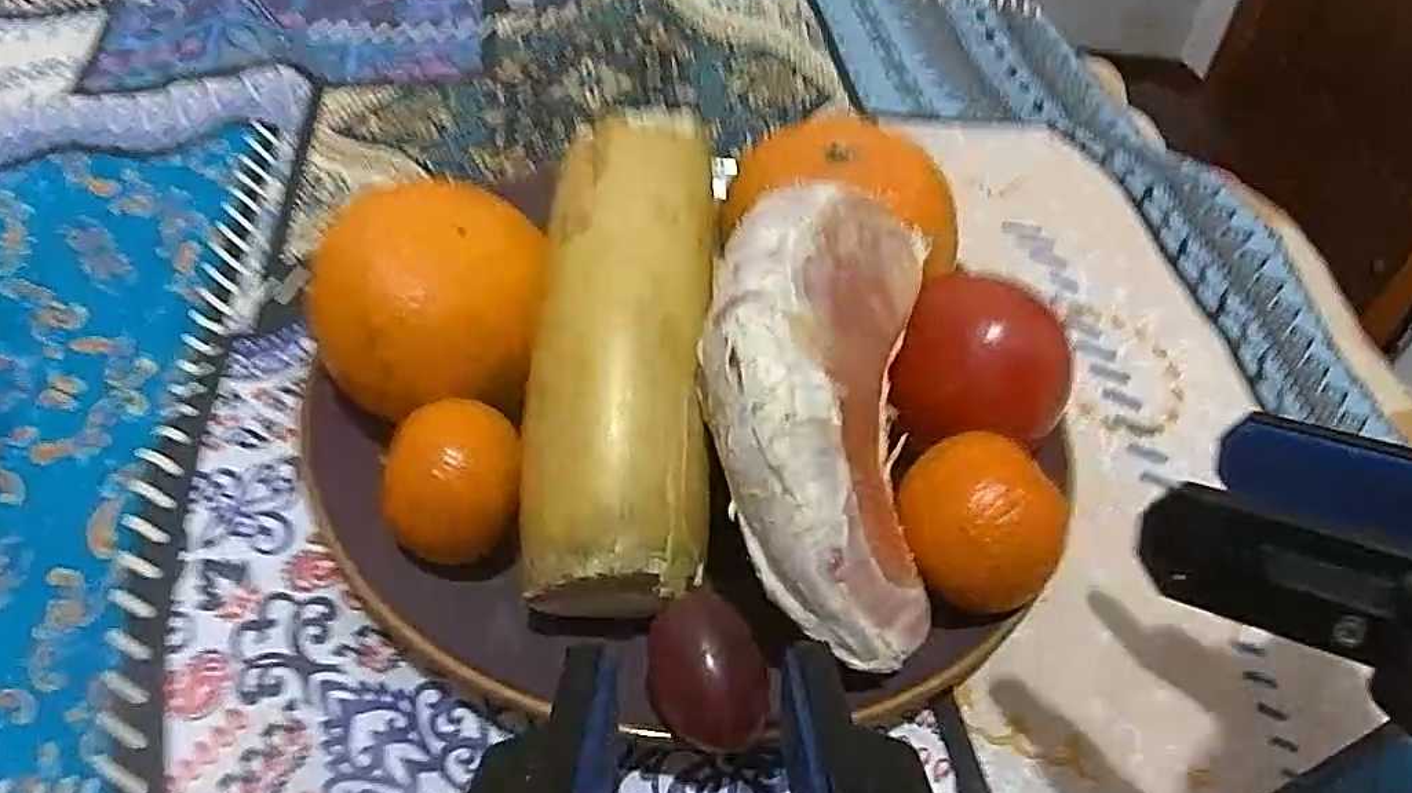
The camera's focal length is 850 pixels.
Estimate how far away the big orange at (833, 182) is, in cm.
22.9
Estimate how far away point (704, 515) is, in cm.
15.9
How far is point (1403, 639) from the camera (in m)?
0.075
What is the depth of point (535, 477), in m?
0.153
